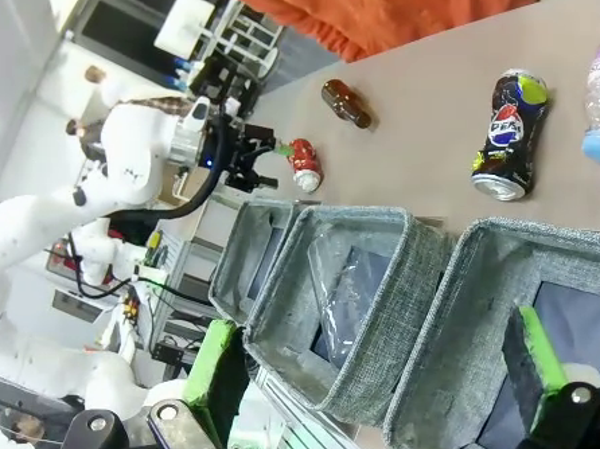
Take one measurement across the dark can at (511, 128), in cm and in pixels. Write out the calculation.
Real size ≈ 13.7 cm
Opposite edges: (498, 200), (523, 70)
Size in pixels = √((523 - 498)² + (200 - 70)²) = 132 px
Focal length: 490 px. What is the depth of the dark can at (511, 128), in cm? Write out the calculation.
Depth = focal length × real size / size in pixels = 490 × 13.7 / 132 = 50.9 cm
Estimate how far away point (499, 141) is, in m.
0.470
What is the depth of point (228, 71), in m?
5.192
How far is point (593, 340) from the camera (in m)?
0.345
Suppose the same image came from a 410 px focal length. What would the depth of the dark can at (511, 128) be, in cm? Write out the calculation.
Depth = focal length × real size / size in pixels = 410 × 13.7 / 132 = 42.6 cm
